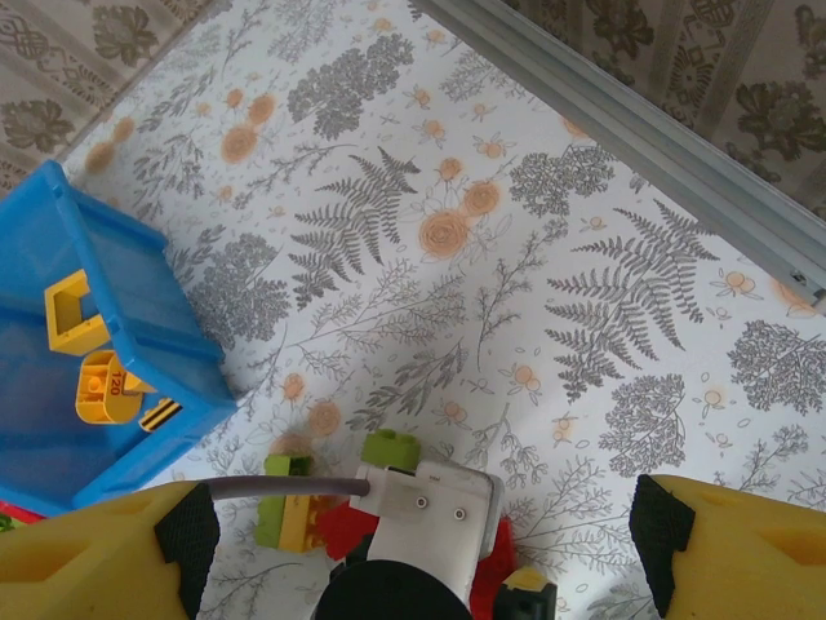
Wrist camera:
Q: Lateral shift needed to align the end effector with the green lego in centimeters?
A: 1.8 cm to the left.
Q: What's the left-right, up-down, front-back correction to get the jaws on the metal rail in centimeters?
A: 17.7 cm to the right, 3.4 cm up, 33.3 cm forward.
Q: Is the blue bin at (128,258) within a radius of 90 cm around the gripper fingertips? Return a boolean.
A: True
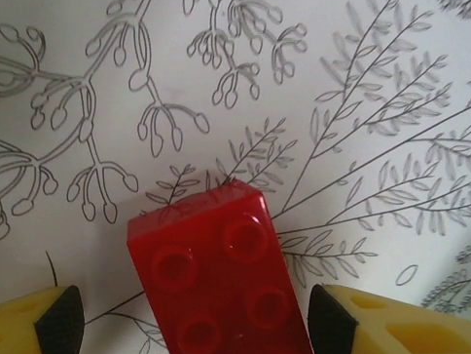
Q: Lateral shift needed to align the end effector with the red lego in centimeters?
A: 0.6 cm to the right.
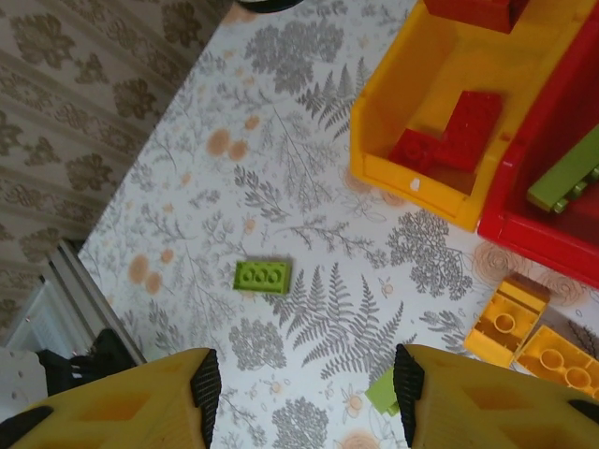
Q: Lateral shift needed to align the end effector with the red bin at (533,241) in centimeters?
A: 15.5 cm to the right.
